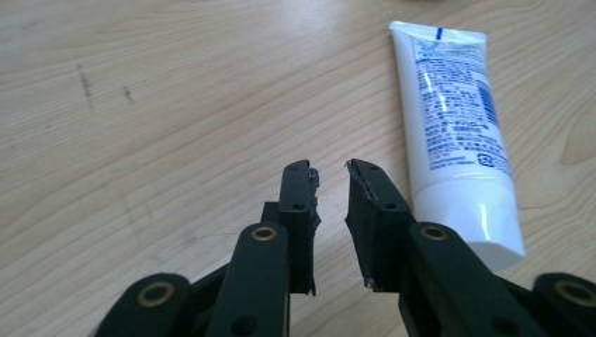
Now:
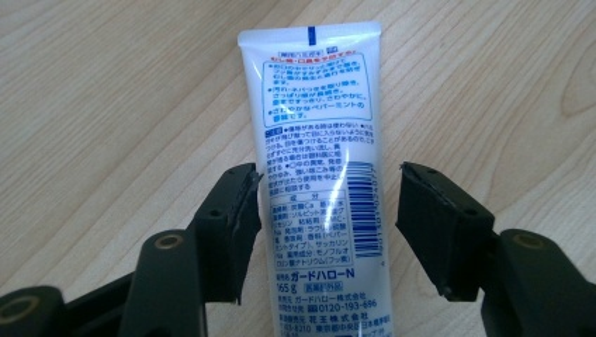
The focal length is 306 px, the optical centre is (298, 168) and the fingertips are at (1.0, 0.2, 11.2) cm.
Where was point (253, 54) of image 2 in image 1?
[402, 34]
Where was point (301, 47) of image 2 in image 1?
[431, 39]
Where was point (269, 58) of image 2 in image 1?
[413, 36]
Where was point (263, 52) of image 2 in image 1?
[409, 33]
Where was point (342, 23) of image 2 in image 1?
[461, 30]
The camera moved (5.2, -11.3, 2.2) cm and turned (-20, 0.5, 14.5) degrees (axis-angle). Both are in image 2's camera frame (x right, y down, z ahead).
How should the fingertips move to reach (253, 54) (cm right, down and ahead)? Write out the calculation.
In image 1: (402, 34)
Lens distortion: small
Without the rotation = (402, 34) rotated by (20, -0.5, -14.5) degrees = (365, -154)
Shift in y = -154 - 54 = -208 px
Pixels from centre = -154 - 168 = -322 px
Depth = (focal length * move down - pixels from centre * move ahead) / shift = (306 * (-11.3) - (-322) * 2.2) / (-208) = (-3457.8 - (-708.4)) / (-208) = -2749.4 / (-208) = 13.2 cm
Right of the camera = (x - centre x) * depth / focal length = (253 - 298) * 13.2 / 306 = -1.9 cm
Down from the camera = (y - centre y) * depth / focal length = (54 - 168) * 13.2 / 306 = -4.9 cm
From the fingertips = (right, down, depth) - fingertips = (-1.9, -4.9, 13.2) - (1.0, 0.2, 11.2) = (-2.9, -5.1, 2.0) cm
Between the fingers? no
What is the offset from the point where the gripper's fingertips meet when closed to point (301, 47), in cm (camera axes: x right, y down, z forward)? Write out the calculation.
In image 1: (431, 39)
Lens distortion: small
Without the rotation = (431, 39) rotated by (20, -0.5, -14.5) degrees = (402, -156)
Shift in y = -156 - 47 = -203 px
Pixels from centre = -156 - 168 = -324 px
Depth = (focal length * move down - pixels from centre * move ahead) / shift = (306 * (-11.3) - (-324) * 2.2) / (-203) = (-3457.8 - (-712.8)) / (-203) = -2745 / (-203) = 13.5 cm
Right of the camera = (x - centre x) * depth / focal length = (301 - 298) * 13.5 / 306 = 0.1 cm
Down from the camera = (y - centre y) * depth / focal length = (47 - 168) * 13.5 / 306 = -5.3 cm
From the fingertips = (right, down, depth) - fingertips = (0.1, -5.3, 13.5) - (1.0, 0.2, 11.2) = (-0.9, -5.5, 2.3) cm
Between the fingers? no
